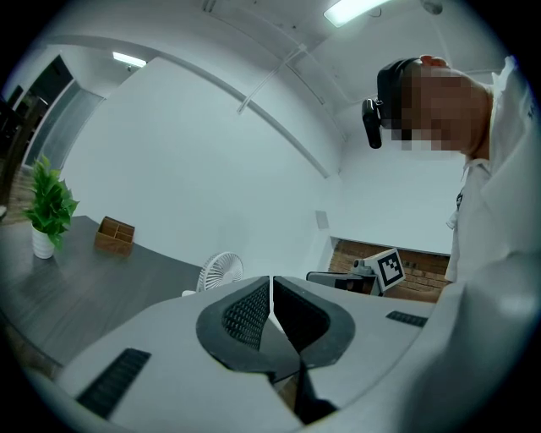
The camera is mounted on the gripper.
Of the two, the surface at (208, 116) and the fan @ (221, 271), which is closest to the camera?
The fan @ (221, 271)
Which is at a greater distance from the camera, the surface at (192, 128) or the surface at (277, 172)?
The surface at (277, 172)
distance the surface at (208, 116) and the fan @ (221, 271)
About 107.9 cm
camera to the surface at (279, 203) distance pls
About 116.3 cm
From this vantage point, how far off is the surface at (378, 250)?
About 101.3 cm
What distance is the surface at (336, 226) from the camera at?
About 136.8 cm
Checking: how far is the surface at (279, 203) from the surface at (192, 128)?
About 92.9 cm
